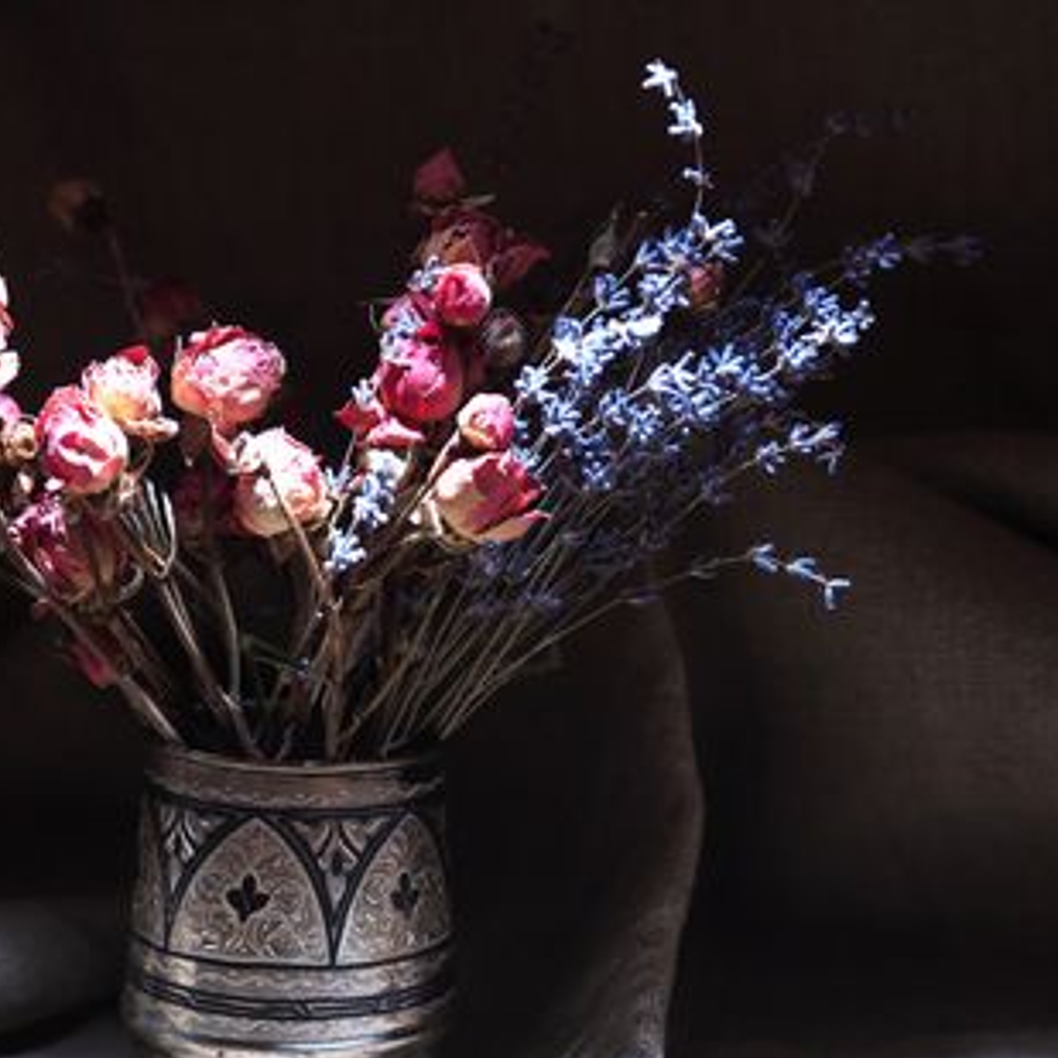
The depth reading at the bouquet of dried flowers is 0.967 meters.
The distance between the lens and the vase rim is 0.987 meters.
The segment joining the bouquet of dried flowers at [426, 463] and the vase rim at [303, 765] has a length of 0.080 meters.
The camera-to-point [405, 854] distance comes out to 1.002 meters.
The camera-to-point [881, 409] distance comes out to 1.187 meters.
